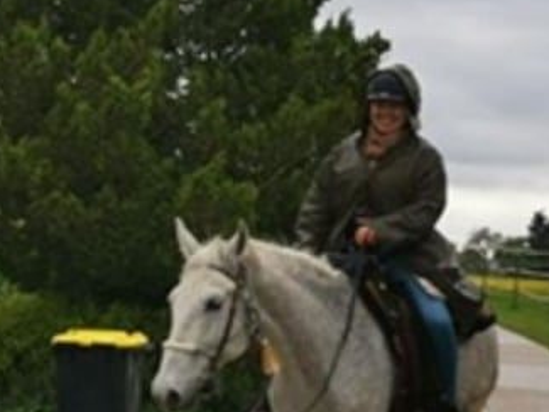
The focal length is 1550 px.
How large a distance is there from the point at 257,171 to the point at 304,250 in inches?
218

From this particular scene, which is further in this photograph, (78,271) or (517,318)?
(517,318)

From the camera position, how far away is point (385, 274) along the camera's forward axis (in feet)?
21.6

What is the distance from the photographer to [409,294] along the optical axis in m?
6.56

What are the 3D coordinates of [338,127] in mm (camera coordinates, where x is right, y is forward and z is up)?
(521, 12589, 636)

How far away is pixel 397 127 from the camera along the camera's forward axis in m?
6.61

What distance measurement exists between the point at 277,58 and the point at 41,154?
8.59 ft

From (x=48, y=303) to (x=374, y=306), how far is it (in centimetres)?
591

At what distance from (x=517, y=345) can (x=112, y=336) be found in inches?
579

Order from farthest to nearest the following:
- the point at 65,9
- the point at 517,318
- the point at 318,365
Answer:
the point at 517,318
the point at 65,9
the point at 318,365

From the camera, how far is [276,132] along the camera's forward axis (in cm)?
1216

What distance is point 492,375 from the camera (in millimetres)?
7256

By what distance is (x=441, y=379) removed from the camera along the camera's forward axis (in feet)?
21.4

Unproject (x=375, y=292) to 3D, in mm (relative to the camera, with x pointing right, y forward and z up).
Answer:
(422, 6449, -363)

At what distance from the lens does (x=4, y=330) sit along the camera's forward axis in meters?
12.2

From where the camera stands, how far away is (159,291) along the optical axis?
11.6 m

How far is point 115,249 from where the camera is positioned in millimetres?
11188

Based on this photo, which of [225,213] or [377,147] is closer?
[377,147]

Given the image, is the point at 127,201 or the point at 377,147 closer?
the point at 377,147

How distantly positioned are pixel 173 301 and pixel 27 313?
21.6 feet

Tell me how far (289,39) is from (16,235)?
128 inches

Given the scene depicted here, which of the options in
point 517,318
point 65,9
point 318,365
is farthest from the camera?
point 517,318

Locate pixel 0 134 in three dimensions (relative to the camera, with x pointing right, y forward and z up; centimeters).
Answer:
(-201, 1164, 52)
